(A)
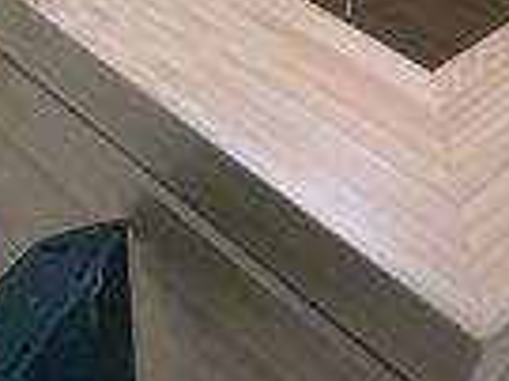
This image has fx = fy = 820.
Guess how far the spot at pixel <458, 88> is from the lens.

About 3.3 in.

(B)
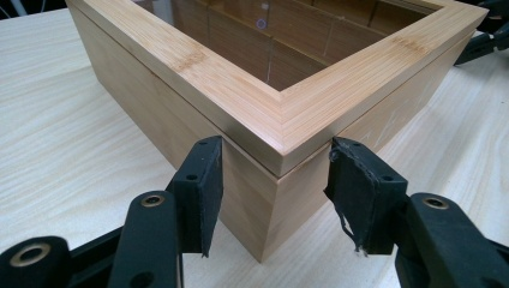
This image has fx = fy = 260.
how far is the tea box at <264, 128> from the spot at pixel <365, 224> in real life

roughly 1.7 in

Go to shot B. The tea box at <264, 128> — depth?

Roughly 3.4 in.

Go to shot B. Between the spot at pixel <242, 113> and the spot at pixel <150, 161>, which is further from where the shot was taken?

The spot at pixel <150, 161>, it's more distant.

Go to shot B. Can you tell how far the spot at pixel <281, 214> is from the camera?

The depth is 4.2 in.

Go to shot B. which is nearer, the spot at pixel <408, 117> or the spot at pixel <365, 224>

The spot at pixel <365, 224> sits closer.

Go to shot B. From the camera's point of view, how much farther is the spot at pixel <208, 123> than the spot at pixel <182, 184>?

The spot at pixel <208, 123> is 1.3 in farther back.

